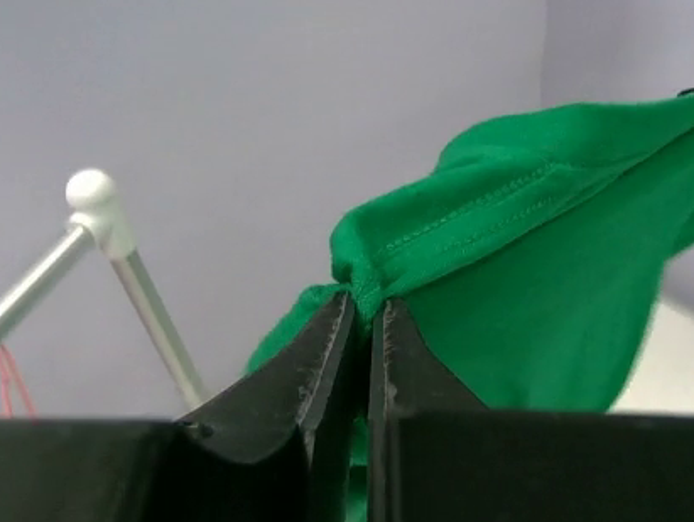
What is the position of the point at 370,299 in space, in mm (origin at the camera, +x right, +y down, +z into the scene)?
(5, 8, 143)

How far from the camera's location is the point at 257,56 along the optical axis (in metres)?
0.687

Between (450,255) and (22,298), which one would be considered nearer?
(450,255)

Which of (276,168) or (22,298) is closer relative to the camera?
(22,298)

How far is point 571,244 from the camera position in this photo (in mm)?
193

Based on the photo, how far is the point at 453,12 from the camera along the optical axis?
81.7 centimetres

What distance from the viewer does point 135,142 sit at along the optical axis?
0.654 m

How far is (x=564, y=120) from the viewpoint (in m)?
0.178

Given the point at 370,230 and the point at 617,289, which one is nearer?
the point at 370,230

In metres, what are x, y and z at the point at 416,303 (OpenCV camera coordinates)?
(0.017, 0.010, 0.158)

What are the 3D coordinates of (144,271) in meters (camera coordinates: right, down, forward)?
(-0.151, 0.007, 0.504)

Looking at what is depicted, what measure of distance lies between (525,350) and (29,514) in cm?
17.8

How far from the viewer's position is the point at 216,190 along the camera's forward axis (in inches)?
28.96

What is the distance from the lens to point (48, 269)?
0.413 metres

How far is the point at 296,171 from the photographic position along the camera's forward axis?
0.788 meters

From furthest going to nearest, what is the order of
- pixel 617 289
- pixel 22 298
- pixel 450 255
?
pixel 22 298 > pixel 617 289 > pixel 450 255

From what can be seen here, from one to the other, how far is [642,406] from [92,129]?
70.8cm

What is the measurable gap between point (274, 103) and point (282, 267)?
8.56 inches

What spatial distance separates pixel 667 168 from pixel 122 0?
1.696 feet

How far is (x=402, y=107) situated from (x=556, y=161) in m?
0.688

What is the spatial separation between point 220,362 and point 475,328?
2.350 feet

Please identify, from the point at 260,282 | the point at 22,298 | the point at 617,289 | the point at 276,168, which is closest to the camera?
the point at 617,289

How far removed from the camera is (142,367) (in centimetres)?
79.1
